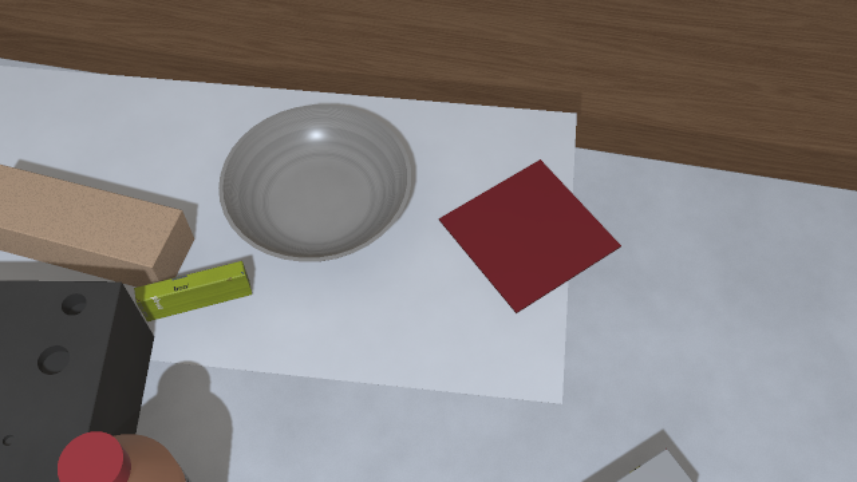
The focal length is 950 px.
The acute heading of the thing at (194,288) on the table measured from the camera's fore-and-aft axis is 75 deg.
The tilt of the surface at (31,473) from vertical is 90 deg.
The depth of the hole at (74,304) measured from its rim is 0.012 m.
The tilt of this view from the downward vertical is 32 deg.
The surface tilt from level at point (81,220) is 0 deg.
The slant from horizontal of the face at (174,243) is 90 deg.
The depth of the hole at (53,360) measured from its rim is 0.008 m.
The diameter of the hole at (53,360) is 0.018 m.
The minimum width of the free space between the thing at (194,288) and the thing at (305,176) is 0.012 m.
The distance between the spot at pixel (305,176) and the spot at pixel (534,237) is 0.174 m.
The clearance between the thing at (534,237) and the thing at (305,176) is 0.032 m.
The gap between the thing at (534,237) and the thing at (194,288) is 0.140 m.
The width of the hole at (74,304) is 0.015 m.
